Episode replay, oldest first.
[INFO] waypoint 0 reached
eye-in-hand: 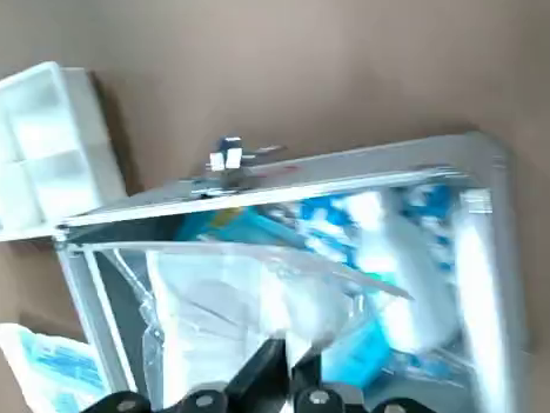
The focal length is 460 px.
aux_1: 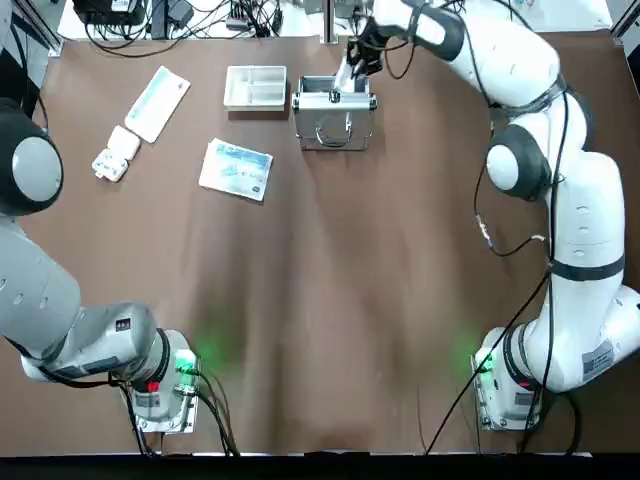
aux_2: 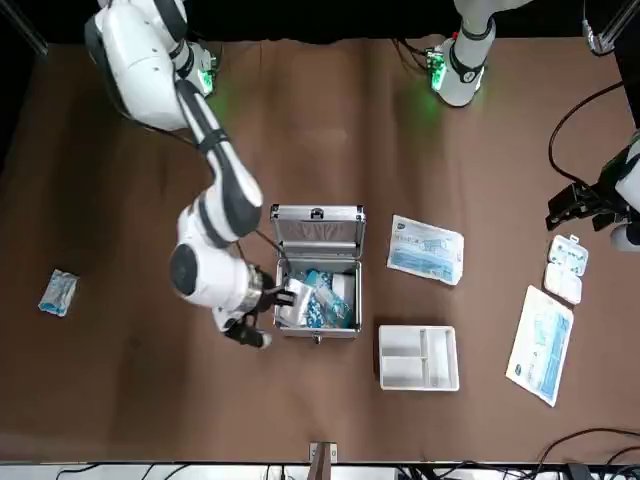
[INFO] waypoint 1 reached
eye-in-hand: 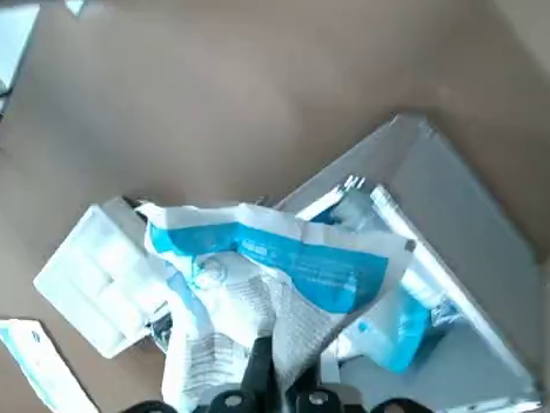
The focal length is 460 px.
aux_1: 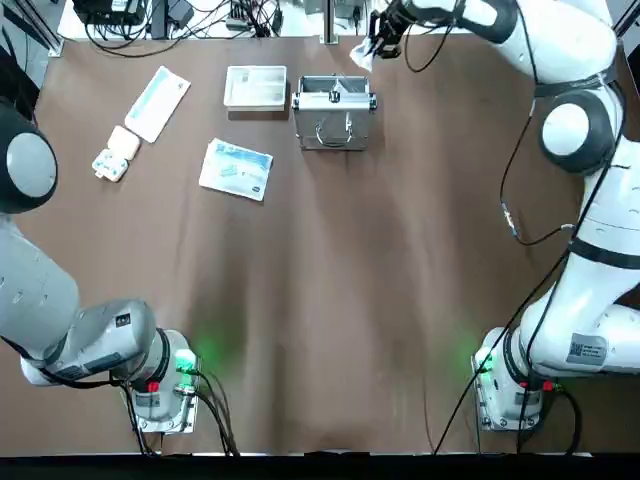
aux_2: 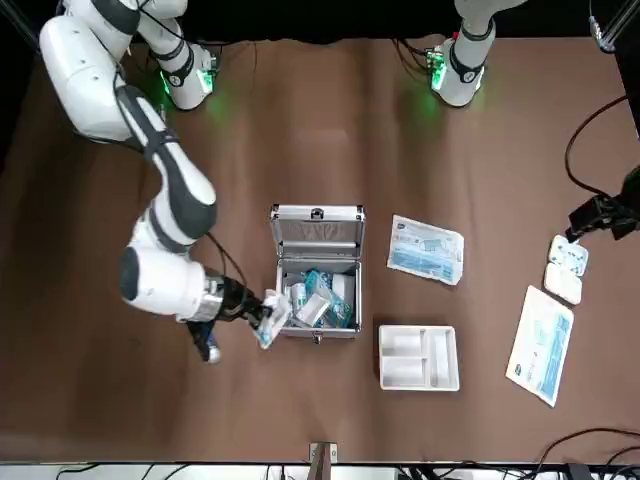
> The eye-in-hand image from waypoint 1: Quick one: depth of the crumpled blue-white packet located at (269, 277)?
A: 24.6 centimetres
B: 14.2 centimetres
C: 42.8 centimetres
B
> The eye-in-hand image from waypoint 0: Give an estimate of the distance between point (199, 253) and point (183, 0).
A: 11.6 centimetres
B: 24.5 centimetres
B
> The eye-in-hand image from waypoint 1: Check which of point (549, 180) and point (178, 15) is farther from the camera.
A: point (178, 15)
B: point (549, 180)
A
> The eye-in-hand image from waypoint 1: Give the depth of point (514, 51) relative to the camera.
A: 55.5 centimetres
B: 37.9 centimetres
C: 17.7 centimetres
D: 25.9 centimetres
D
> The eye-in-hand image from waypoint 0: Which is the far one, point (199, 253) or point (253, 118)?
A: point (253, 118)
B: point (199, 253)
A
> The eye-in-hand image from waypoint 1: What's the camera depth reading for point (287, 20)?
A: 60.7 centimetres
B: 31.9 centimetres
B
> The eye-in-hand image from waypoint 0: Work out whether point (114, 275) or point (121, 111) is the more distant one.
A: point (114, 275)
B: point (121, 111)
B
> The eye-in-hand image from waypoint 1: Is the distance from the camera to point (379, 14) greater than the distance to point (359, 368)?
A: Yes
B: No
B
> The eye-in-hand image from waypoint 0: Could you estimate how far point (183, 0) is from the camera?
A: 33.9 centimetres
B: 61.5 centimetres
A
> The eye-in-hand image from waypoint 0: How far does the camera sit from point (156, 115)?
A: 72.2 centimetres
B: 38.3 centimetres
B
